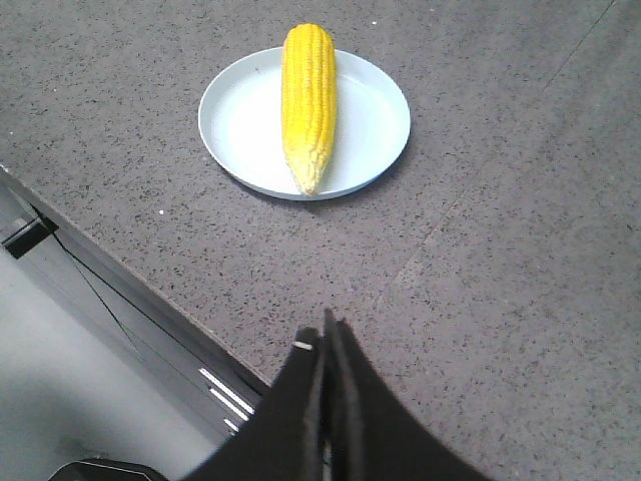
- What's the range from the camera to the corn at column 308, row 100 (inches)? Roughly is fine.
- 16 in.
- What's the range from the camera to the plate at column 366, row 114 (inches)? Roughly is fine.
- 18 in.
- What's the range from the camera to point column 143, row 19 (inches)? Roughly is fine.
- 21 in.
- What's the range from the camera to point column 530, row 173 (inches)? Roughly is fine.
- 17 in.
